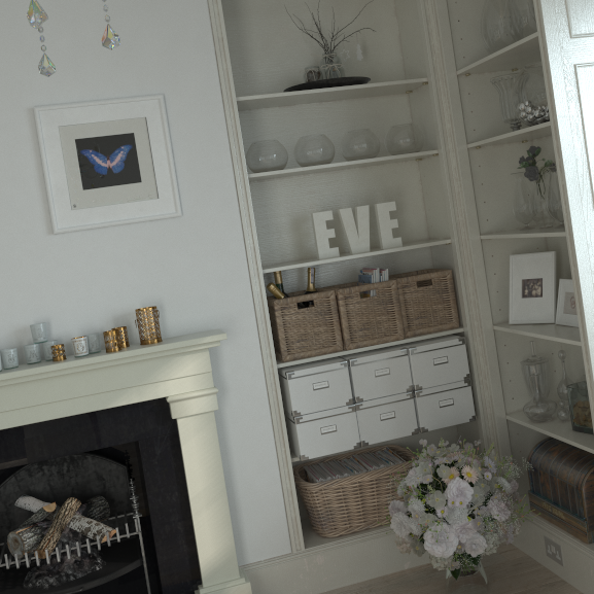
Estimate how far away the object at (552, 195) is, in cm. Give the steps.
Edge pixels: (549, 172), (556, 226)
True span ≈ 22.4 cm
Span in the image = sqrt((556 - 549)^2 + (226 - 172)^2) = 54 px
Focal length ≈ 910 px
Depth = focal length * true span / span in the image = 910 * 22.4 / 54 = 377.5 cm
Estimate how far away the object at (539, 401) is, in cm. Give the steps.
Edge pixels: (538, 374), (538, 423)
True span ≈ 20.7 cm
Span in the image = 423 - 374 = 49 px
Depth = focal length * true span / span in the image = 910 * 20.7 / 49 = 384.4 cm
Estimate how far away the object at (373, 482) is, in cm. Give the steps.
Edge pixels: (372, 449), (372, 524)
True span ≈ 34.1 cm
Span in the image = 524 - 449 = 75 px
Depth = focal length * true span / span in the image = 910 * 34.1 / 75 = 413.7 cm
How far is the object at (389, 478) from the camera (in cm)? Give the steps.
Edge pixels: (386, 445), (386, 504)
True span ≈ 26.9 cm
Span in the image = 504 - 445 = 59 px
Depth = focal length * true span / span in the image = 910 * 26.9 / 59 = 414.9 cm
